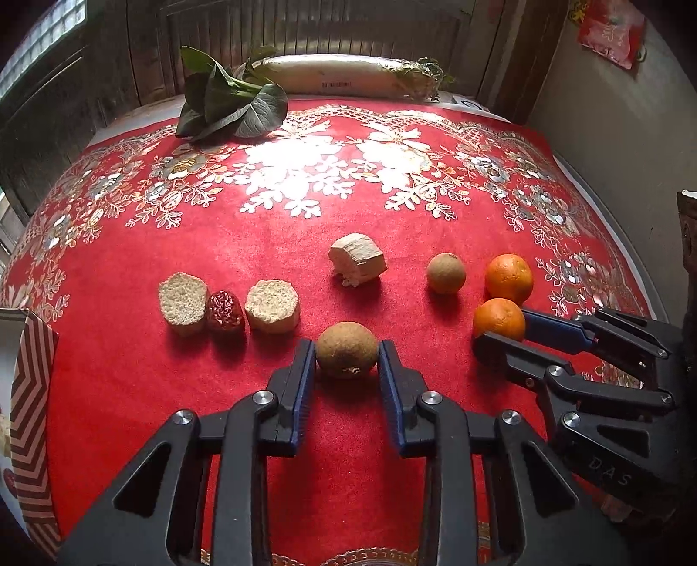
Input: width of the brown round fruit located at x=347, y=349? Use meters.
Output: About 0.027m
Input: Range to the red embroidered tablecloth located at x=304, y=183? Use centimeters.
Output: About 20.2cm
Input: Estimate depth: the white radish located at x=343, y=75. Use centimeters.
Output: About 29.7cm
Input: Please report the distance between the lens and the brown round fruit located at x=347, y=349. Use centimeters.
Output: About 11.0cm
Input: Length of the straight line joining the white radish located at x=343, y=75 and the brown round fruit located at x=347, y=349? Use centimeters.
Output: About 37.4cm
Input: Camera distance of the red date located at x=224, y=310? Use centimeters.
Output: About 12.2cm
